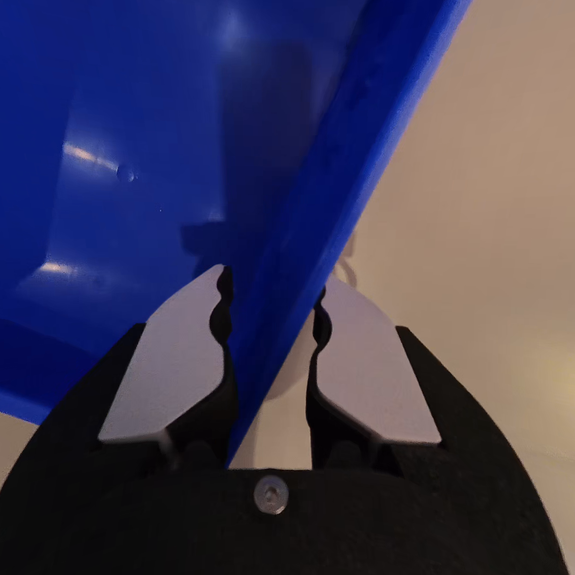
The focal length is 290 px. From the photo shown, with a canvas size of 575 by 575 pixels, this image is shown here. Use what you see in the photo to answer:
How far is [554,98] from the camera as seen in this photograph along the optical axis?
0.159m

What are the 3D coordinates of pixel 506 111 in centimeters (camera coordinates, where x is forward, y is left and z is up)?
(16.0, -11.4, 9.2)

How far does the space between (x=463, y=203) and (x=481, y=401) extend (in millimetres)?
145

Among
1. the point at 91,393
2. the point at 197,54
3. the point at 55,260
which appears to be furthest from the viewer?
the point at 55,260

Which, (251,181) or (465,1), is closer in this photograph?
(465,1)

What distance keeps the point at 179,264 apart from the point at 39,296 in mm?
102

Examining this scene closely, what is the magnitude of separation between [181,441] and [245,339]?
0.247ft

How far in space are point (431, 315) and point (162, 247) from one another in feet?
0.591

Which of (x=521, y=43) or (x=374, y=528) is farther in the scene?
(x=521, y=43)

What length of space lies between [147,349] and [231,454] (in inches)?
2.21

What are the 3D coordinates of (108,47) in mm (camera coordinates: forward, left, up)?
(146, 92, 122)

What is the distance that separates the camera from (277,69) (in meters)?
0.151

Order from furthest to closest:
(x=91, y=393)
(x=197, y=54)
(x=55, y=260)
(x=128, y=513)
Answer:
(x=55, y=260) > (x=197, y=54) > (x=91, y=393) > (x=128, y=513)

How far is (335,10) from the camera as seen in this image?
0.144 meters

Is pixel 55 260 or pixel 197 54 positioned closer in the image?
pixel 197 54

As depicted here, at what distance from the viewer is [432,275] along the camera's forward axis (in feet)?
0.614

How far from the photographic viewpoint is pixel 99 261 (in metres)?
0.180

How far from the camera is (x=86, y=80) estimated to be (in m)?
0.150

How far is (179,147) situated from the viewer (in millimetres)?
161

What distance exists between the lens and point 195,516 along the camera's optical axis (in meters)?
0.044

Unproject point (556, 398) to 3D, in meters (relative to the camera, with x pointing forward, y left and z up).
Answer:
(0.216, -0.193, -0.081)

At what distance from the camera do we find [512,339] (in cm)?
20.1

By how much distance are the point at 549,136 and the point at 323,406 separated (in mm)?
195
